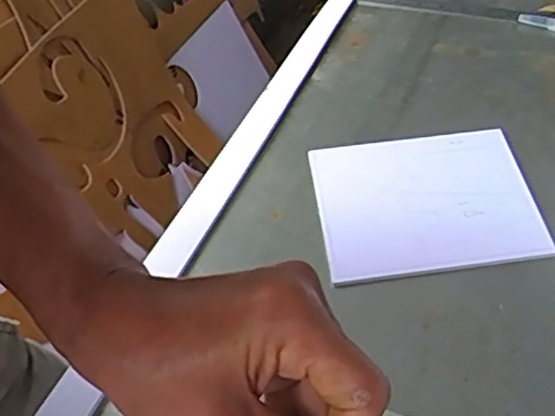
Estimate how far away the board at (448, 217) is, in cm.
47.1
